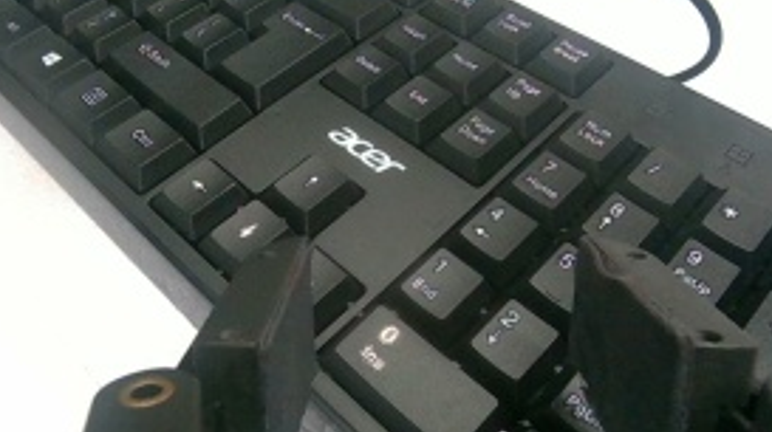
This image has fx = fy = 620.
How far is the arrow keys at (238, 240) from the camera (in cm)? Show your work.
Real size ≈ 1.7 cm
Edges: (216, 259), (272, 212)
Size in pixels = √((272 − 216)² + (259 − 212)²) = 73 px
Distance from the camera = focal length × real size / size in pixels = 620 × 1.7 / 73 = 14.4 cm
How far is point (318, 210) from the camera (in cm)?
14.2
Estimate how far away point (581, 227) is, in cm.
13.8
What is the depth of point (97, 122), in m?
0.16
